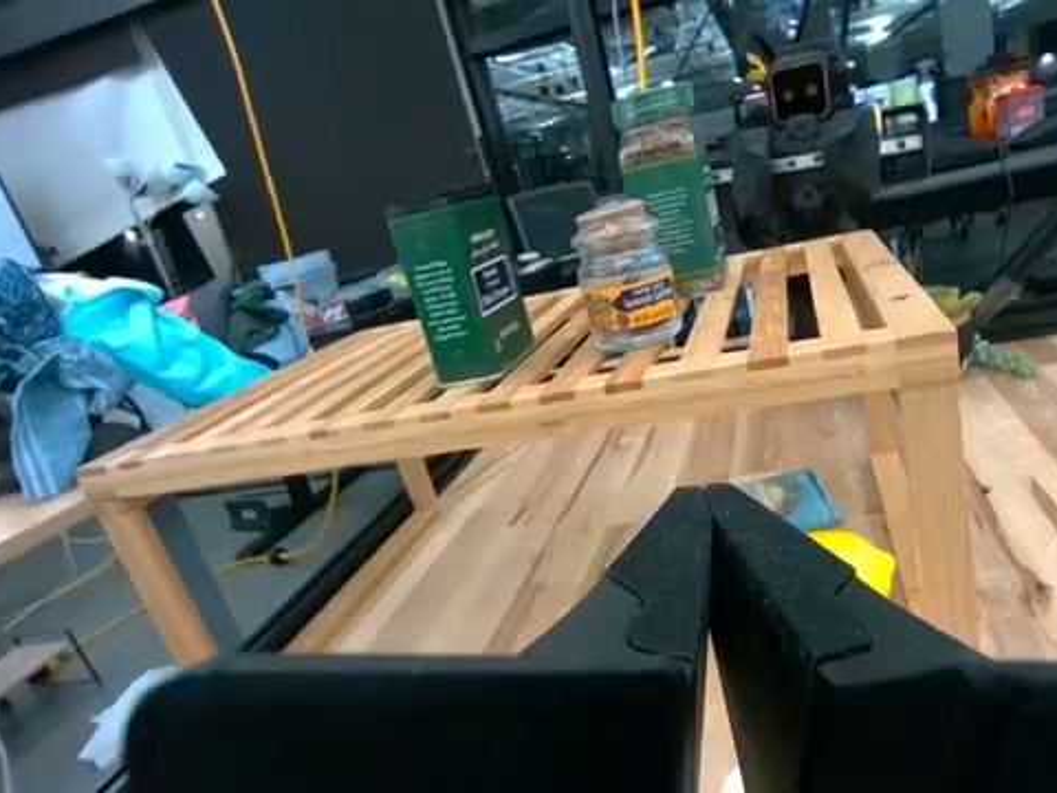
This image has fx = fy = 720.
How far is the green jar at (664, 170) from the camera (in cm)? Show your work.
Physical size ≈ 10.5 cm
Edge pixels: (647, 91), (692, 293)
Apparent size = √((692 − 647)² + (293 − 91)²) = 207 px
Distance = focal length × physical size ÷ apparent size = 720 × 10.5 ÷ 207 = 36.5 cm
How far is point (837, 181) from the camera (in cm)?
51.0
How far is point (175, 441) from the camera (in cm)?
34.9
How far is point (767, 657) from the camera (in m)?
0.07
